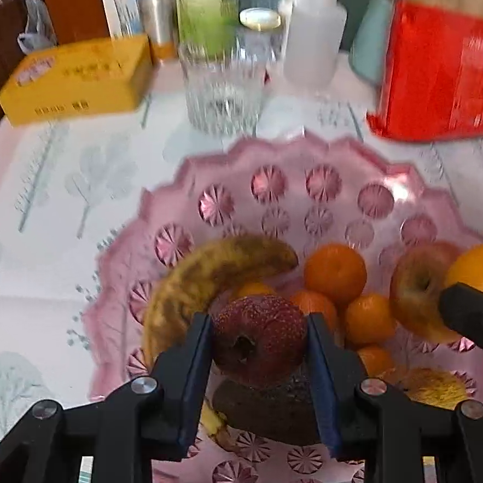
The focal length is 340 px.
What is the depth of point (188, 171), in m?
0.225
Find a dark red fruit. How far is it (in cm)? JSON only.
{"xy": [259, 335], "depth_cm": 10.4}
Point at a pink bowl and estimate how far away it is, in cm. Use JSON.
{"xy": [310, 192], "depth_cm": 25.8}
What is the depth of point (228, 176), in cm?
24.0
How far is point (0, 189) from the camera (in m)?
0.287
